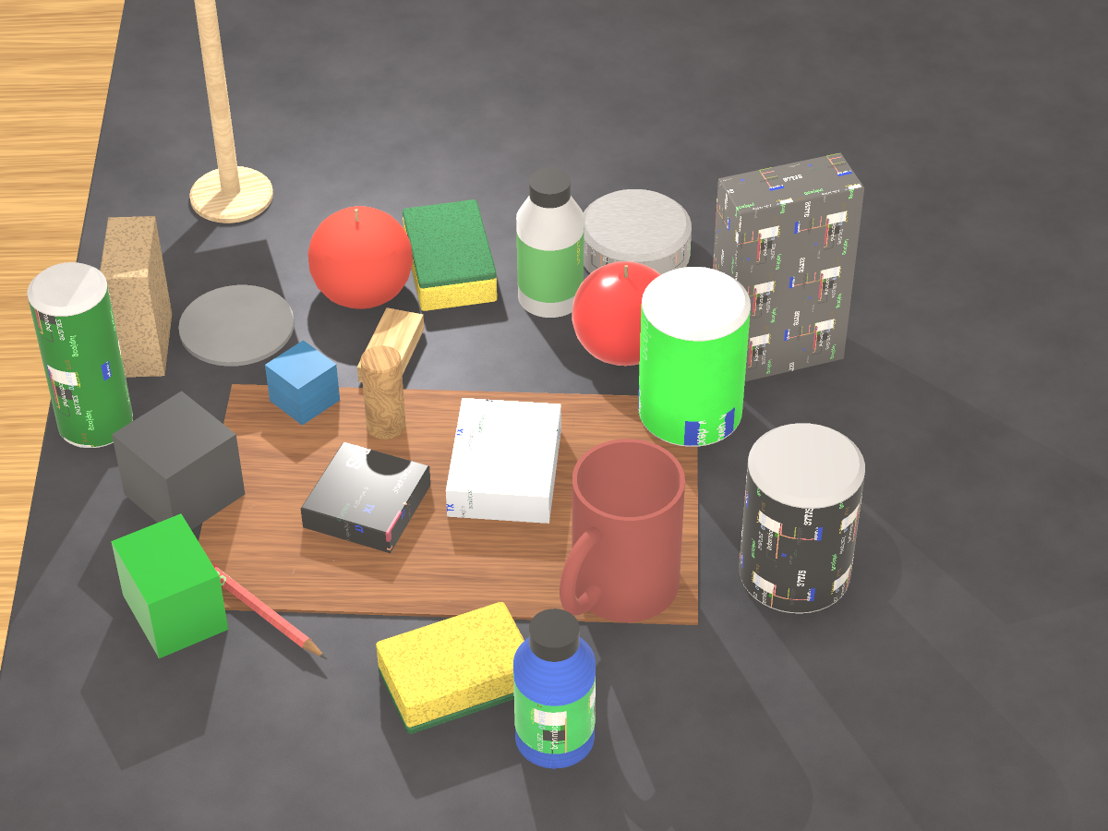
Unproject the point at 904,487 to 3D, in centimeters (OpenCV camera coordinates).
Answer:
(24.2, 5.0, 152.7)

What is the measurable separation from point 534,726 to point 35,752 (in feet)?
1.025

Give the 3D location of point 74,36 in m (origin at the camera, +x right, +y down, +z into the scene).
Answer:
(-0.650, -0.513, 2.990)

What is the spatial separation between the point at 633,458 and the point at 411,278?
1.081ft

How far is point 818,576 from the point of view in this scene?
1.418 meters

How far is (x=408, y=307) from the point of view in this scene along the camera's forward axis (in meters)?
1.660

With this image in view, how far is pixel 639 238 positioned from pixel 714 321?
0.198 meters

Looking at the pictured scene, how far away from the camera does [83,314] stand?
4.814ft

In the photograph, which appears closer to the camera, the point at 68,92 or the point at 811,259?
the point at 811,259

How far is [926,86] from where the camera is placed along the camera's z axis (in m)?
1.854

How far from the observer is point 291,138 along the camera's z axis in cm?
180.7

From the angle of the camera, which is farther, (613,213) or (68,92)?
(68,92)

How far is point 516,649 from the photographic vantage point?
4.556 ft

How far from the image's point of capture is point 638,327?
5.139 ft

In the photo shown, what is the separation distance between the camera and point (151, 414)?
1.494 metres

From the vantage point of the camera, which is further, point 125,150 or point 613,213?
point 125,150

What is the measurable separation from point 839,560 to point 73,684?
1.629 ft

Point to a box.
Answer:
(504, 461)
